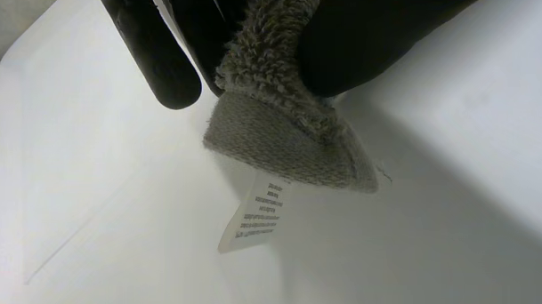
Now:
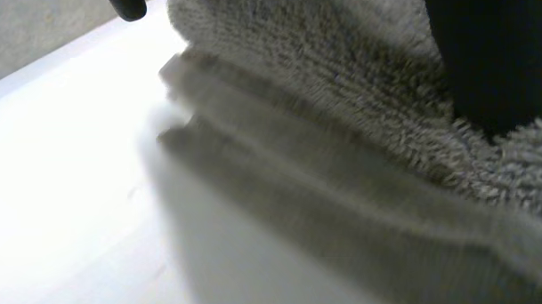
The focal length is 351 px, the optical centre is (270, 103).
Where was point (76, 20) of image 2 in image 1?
out of view
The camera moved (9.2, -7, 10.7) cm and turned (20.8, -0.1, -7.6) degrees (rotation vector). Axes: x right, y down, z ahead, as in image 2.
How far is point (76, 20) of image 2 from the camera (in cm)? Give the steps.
Same point in image 1: out of view, so can't triangulate
Depth by eye: about 57.3 cm
